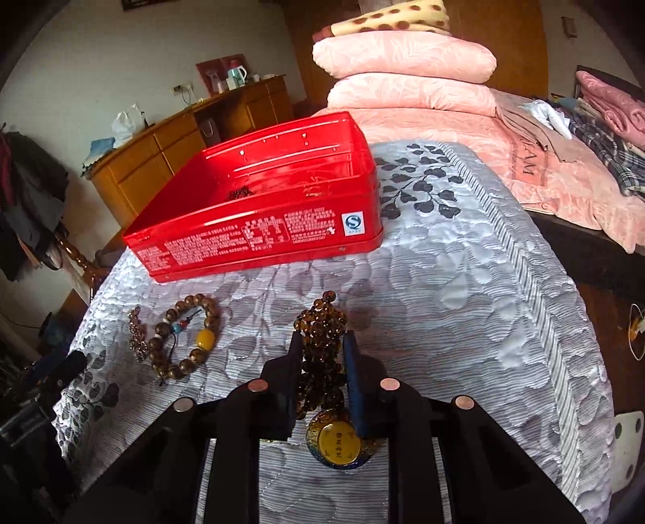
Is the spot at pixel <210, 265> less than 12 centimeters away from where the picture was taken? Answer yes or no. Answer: no
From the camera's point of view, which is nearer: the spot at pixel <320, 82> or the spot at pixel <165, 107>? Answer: the spot at pixel <165, 107>
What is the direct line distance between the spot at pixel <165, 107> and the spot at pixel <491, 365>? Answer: about 251.1 centimeters
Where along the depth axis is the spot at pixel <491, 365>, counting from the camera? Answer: about 11.5 centimeters
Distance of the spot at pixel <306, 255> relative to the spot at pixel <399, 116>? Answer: about 71.3 centimeters
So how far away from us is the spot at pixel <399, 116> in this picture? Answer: about 64.8 centimeters
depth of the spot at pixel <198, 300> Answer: about 19.0 centimeters
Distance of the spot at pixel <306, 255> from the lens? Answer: about 20.1 centimeters
